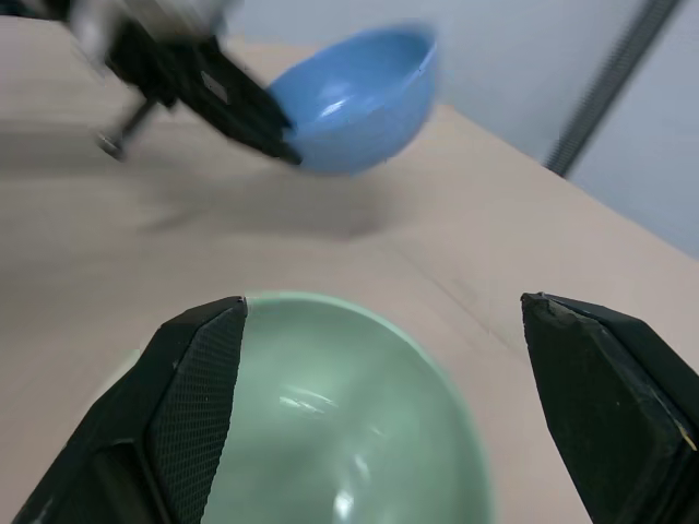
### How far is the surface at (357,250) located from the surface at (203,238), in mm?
~119 mm

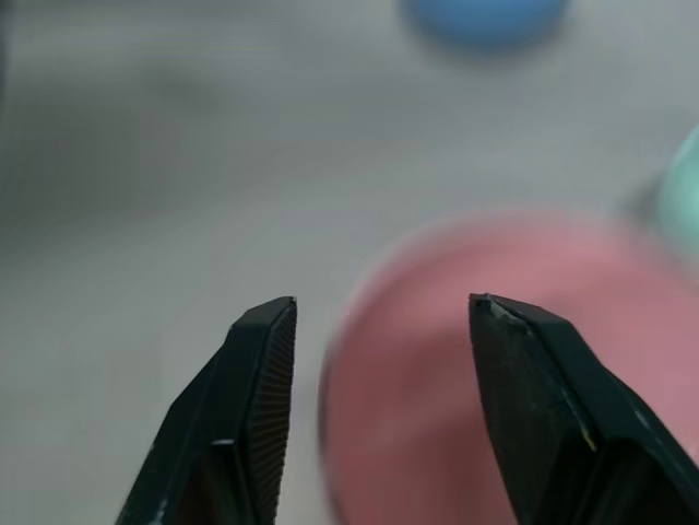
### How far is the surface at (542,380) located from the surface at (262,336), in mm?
~45 mm

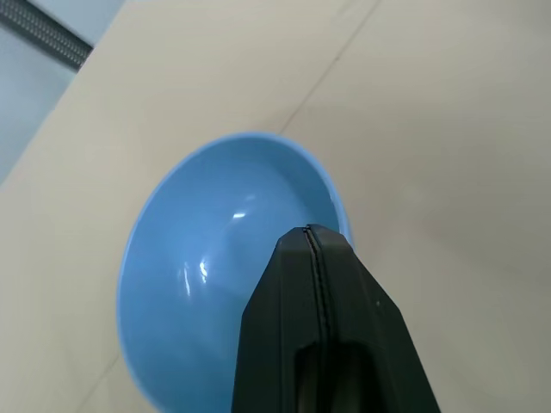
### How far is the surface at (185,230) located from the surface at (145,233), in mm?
~25 mm

